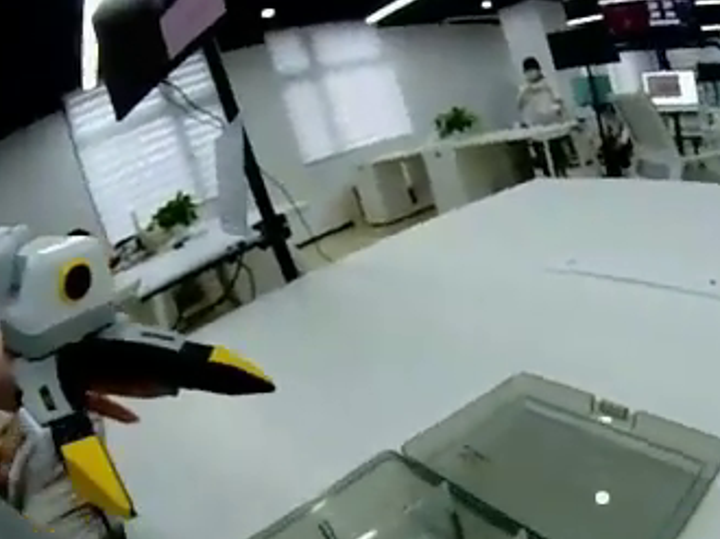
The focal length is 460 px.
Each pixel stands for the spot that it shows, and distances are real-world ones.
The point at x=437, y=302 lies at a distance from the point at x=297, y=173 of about 4.60 meters.
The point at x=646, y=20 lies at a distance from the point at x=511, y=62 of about 4.39 meters.
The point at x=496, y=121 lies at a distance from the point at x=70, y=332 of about 6.33 meters.
